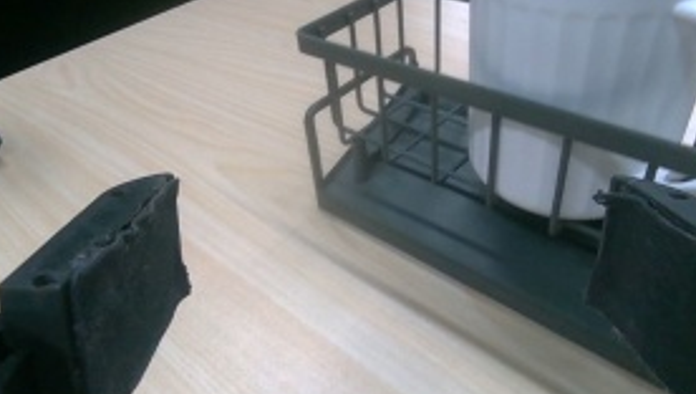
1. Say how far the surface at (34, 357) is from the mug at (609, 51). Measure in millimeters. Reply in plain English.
The Euclidean distance from the surface at (34, 357) to the mug at (609, 51) measures 165 millimeters.
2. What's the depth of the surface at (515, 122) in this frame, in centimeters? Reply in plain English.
In camera coordinates, the surface at (515, 122) has a depth of 20 centimeters.
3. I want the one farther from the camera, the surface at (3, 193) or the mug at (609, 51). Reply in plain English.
From the camera's viewpoint, the farther of the surface at (3, 193) and the mug at (609, 51) is the surface at (3, 193).
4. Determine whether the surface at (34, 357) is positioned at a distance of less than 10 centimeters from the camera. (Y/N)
Y
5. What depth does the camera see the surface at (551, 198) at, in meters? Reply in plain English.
Looking through the camera, the surface at (551, 198) is about 0.21 meters away.
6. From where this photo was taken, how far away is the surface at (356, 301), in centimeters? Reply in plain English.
Looking through the camera, the surface at (356, 301) is about 26 centimeters away.
